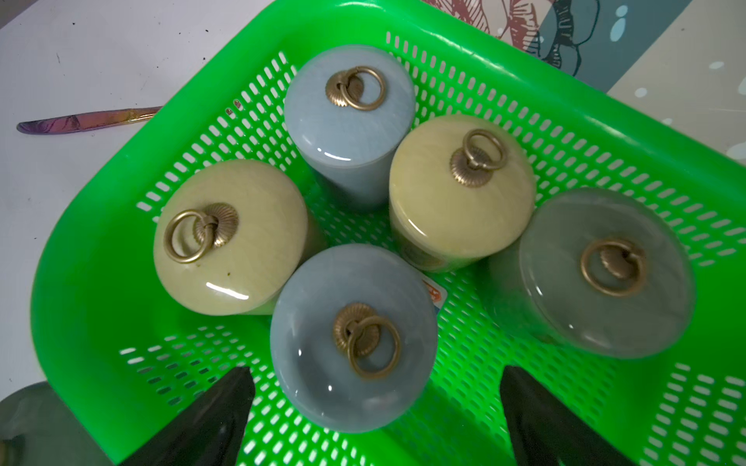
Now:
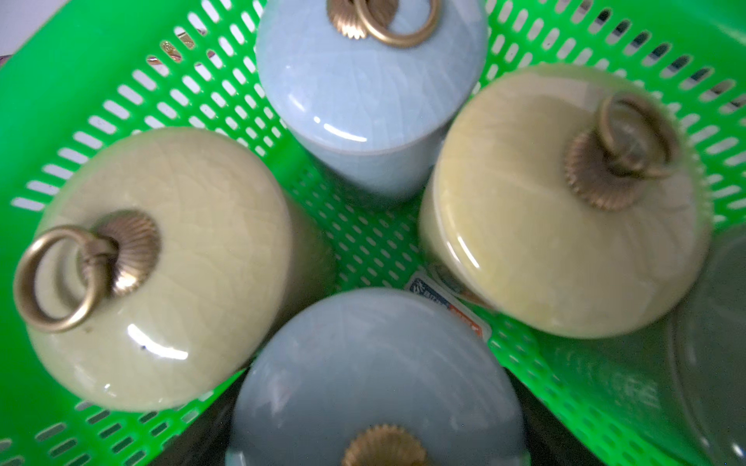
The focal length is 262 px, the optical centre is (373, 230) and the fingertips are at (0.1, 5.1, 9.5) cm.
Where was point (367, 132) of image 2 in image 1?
[350, 155]
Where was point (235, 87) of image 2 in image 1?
[264, 132]
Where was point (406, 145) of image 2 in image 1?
[372, 161]
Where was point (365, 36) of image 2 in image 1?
[346, 105]
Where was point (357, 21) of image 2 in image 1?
[342, 98]
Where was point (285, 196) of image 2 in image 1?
[302, 197]
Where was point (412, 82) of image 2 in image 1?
[373, 127]
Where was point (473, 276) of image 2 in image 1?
[413, 231]
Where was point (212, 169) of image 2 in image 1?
[264, 182]
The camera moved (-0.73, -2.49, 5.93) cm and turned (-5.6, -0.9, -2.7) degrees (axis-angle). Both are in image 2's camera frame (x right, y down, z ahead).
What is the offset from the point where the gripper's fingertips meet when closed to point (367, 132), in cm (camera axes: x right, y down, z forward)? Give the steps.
Match in image 1: (350, 155)
Lens distortion: small, but non-square pixels can throw off triangulation
Estimated depth: about 8.3 cm
Right of the camera: about -0.2 cm
Down from the camera: about -2.9 cm
Offset = (right, down, depth) - fingertips = (-0.2, -2.9, 8.3) - (0.1, 5.1, 9.5) = (-0.3, -8.0, -1.2) cm
Between the fingers? no
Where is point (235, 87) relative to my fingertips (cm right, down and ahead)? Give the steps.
Match in image 1: (264, 132)
Lens distortion: small
Without the rotation = (264, 132) rotated by (5.6, 0.9, 2.7) degrees = (270, 97)
Shift in x = 270 - 235 = 35 px
Pixels from centre = 270 - 373 = -103 px
Depth = (focal length * move right - pixels from centre * move ahead) / shift = (262 * (-0.73) - (-103) * 5.93) / 35 = (-191.26 - (-610.79)) / 35 = 419.53 / 35 = 12.0 cm
Right of the camera: about -6.4 cm
Down from the camera: about -6.1 cm
Offset = (right, down, depth) - fingertips = (-6.4, -6.1, 12.0) - (0.1, 5.1, 9.5) = (-6.5, -11.2, 2.5) cm
Between the fingers? no
